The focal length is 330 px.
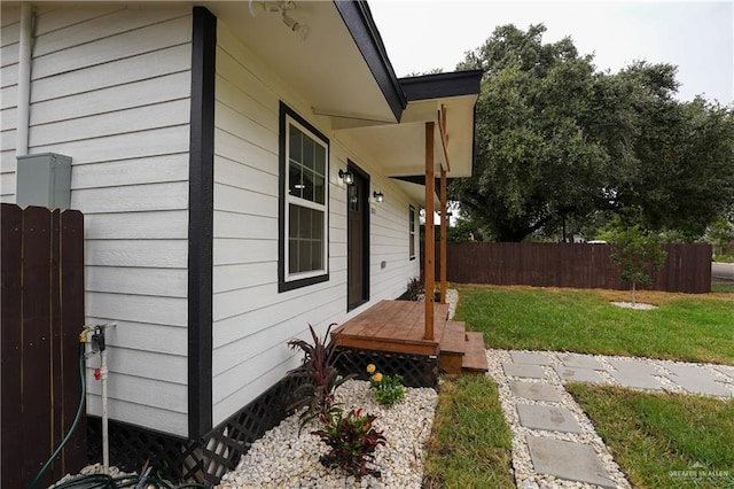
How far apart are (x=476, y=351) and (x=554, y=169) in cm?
810

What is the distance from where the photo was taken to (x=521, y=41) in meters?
12.1

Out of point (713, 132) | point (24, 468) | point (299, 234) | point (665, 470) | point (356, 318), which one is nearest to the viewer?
point (24, 468)

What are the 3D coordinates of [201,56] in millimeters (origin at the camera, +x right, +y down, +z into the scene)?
(-922, -1043, 1837)

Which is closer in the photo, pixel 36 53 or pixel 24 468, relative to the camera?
pixel 24 468

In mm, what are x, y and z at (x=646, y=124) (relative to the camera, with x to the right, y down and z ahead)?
(8765, -3761, 10367)

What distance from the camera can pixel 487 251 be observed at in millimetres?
11578

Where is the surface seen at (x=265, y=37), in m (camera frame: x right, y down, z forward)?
(-0.65, -1.33, 2.13)

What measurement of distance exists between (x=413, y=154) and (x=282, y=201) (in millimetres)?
2911

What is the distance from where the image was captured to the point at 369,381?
332cm

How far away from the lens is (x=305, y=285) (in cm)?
307

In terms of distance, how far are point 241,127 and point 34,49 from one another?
61.6 inches

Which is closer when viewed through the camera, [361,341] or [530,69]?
[361,341]

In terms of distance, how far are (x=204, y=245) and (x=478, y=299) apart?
7406 millimetres

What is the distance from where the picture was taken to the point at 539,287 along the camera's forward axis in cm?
1061

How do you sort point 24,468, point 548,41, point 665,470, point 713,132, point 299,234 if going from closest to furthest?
point 24,468 → point 665,470 → point 299,234 → point 713,132 → point 548,41

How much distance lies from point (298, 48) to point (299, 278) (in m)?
1.80

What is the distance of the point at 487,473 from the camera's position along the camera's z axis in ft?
6.50

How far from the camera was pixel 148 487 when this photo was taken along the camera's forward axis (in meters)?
1.79

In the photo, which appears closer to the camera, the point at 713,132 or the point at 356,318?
the point at 356,318

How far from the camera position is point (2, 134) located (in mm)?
2420

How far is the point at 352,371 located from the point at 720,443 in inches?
112

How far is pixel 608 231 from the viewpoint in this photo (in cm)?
931
